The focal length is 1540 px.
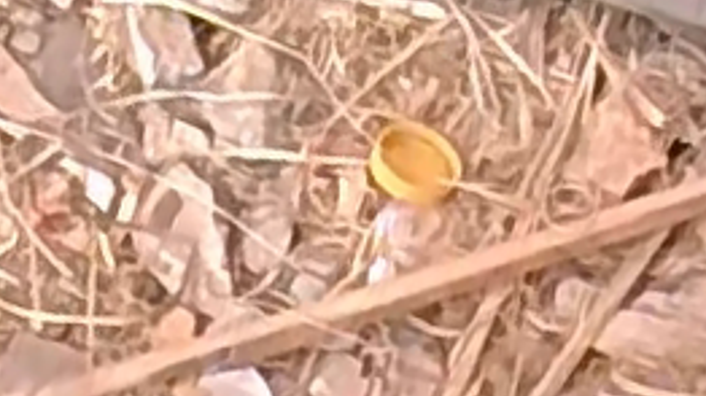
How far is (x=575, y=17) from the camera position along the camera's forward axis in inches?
28.18

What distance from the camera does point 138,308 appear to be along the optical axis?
0.683 meters

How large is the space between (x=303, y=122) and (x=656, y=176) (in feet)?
0.528

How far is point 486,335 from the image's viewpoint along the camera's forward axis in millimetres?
668

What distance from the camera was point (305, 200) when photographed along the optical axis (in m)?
0.695

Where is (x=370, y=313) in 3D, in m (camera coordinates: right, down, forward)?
(0.008, 0.050, 0.667)

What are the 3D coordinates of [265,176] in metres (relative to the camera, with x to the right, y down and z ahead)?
(-0.040, -0.010, 0.703)

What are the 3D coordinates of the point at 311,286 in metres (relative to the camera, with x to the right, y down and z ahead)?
(-0.019, 0.039, 0.685)

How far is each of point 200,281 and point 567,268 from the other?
0.532 feet

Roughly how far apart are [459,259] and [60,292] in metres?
0.177

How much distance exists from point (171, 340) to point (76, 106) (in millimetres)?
119

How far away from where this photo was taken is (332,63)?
71.8cm

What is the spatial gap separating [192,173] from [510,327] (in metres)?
0.159

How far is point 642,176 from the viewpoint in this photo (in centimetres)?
67.4

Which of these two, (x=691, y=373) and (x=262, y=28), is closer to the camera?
(x=691, y=373)

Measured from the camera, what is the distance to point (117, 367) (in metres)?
0.665

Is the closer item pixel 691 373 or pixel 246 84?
pixel 691 373

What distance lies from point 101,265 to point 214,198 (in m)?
0.059

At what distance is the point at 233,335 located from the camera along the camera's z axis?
673mm

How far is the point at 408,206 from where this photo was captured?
0.692 metres
